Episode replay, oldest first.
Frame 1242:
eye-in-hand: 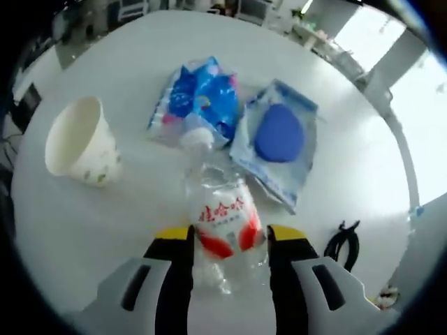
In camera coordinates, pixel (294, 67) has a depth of 34 cm.
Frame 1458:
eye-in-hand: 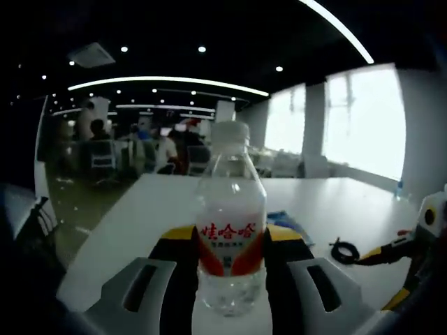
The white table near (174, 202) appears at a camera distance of 59 cm.
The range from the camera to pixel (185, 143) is 239 cm.
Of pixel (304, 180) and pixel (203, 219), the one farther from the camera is pixel (304, 180).
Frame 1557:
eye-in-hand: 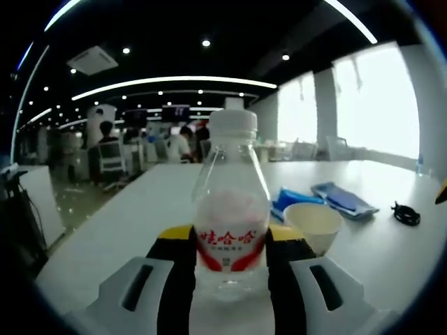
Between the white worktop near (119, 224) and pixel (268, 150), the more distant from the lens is pixel (268, 150).
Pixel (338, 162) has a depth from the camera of 112 cm.
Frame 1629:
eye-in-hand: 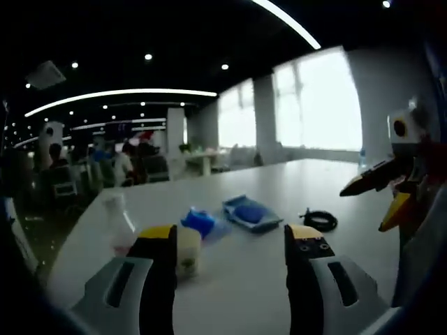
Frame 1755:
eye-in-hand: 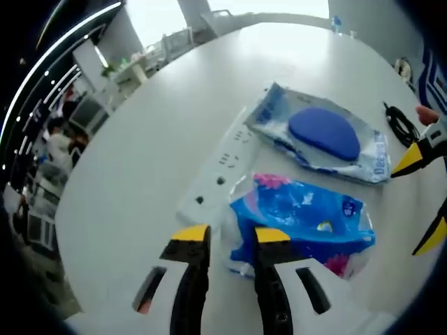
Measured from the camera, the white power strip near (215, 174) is 19 cm away.
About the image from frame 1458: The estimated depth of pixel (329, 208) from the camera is 63 cm.
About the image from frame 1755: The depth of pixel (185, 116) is 27 cm.
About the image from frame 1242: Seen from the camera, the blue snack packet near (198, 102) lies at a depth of 16 cm.
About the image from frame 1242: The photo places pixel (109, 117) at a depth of 15 cm.
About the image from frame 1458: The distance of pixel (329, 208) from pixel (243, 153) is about 79 cm.
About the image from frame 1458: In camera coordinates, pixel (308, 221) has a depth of 52 cm.
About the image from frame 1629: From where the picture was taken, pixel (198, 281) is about 20 cm away.
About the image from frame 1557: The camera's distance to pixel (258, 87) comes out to 486 cm.
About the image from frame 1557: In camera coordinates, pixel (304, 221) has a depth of 16 cm.
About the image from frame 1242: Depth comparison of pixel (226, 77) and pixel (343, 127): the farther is pixel (343, 127).
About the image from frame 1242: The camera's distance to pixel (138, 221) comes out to 12 cm.
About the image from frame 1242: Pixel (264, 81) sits 26 cm from the camera.
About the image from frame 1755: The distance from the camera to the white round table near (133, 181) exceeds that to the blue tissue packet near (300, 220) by 10 cm.
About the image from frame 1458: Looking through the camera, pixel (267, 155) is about 336 cm away.
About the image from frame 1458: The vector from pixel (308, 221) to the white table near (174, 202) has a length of 57 cm.
